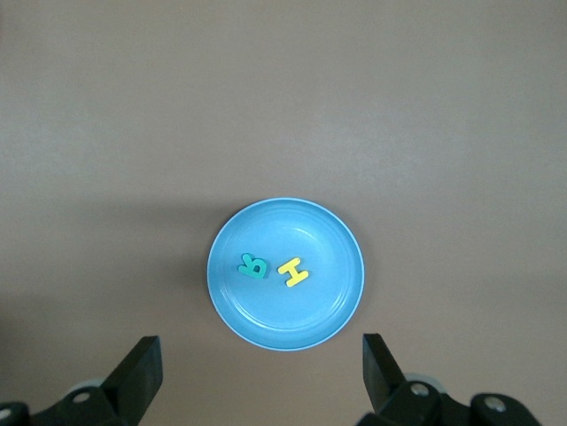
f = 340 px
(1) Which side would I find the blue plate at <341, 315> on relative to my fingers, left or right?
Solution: right
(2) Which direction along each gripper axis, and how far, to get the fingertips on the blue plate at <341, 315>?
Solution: 8.5 cm to the right, 10.1 cm down, 26.5 cm forward
